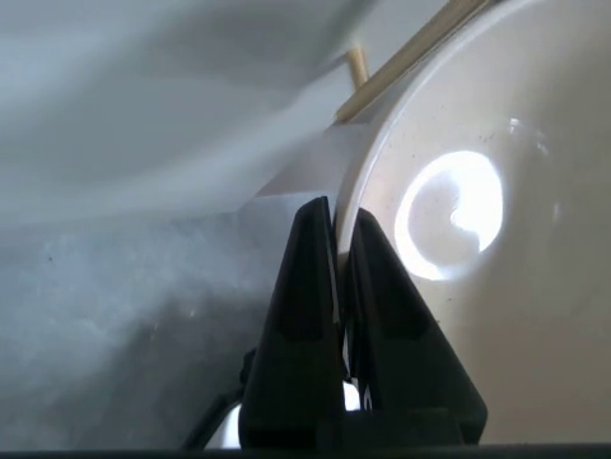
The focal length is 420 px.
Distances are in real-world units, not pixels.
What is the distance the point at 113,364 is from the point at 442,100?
2.240 feet

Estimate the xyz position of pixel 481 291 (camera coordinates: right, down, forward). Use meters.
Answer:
(0.074, 0.026, 0.173)

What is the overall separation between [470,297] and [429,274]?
0.068ft

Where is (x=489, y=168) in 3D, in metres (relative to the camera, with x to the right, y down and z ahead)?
(0.073, -0.024, 0.164)

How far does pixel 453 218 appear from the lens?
0.17 metres

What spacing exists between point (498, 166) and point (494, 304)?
0.06 meters

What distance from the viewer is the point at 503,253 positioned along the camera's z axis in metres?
0.17

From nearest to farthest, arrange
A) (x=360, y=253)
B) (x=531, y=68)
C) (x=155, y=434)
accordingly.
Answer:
(x=360, y=253)
(x=531, y=68)
(x=155, y=434)

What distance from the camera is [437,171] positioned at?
0.517 feet

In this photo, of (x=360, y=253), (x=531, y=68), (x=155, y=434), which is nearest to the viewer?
(x=360, y=253)

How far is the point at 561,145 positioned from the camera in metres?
0.16

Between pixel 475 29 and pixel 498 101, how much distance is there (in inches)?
1.87

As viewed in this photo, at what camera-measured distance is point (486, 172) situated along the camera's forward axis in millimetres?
165

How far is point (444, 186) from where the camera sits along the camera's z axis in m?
0.16

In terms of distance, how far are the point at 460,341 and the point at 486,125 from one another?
0.278 ft

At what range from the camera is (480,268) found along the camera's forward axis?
0.17m

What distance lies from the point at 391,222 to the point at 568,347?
87 millimetres

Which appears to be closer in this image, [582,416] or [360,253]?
[360,253]

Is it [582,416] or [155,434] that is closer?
[582,416]

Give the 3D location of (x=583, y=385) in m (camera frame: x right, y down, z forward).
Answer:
(0.104, 0.058, 0.154)

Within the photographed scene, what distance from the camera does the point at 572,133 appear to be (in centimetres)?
15.7

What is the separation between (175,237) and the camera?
71.8 centimetres
